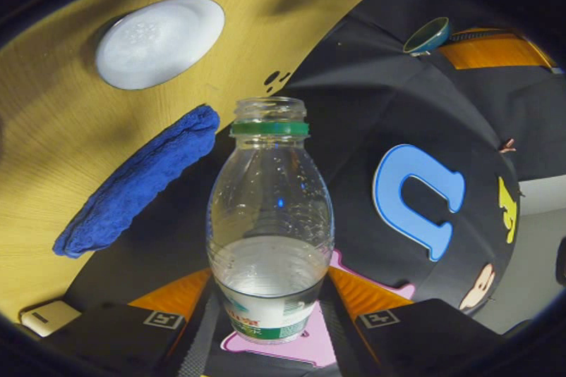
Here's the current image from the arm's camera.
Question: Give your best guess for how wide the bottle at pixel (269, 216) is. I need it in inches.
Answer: 2.4 in

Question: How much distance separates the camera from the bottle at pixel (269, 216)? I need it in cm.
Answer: 9.2 cm

